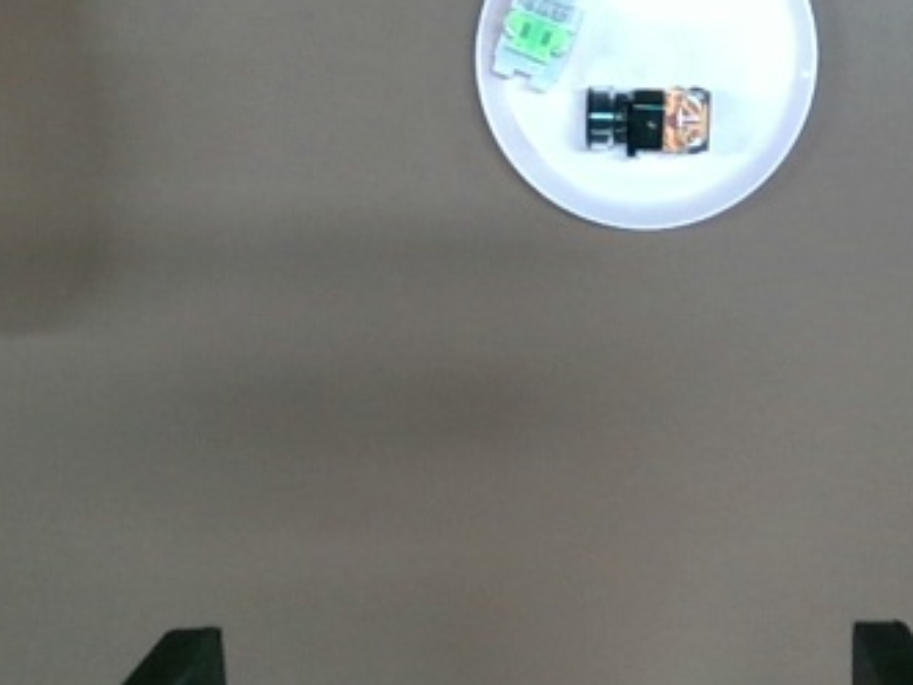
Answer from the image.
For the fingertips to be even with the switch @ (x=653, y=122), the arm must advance 0.433 m.
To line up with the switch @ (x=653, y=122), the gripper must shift right.
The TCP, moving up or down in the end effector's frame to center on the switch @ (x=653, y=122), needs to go 0.084 m up.
